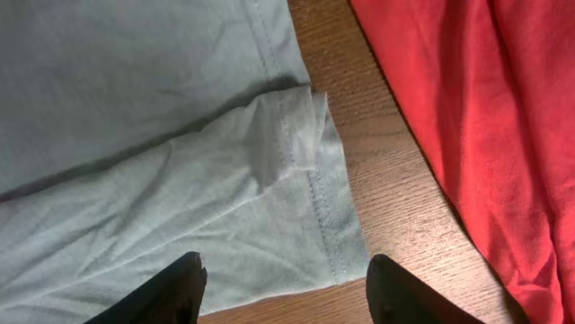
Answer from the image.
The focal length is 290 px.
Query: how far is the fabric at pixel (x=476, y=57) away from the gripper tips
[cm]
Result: Something like 13.3cm.
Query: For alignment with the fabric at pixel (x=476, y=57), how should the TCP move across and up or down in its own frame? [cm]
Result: Shift 9.2cm right and 5.9cm up.
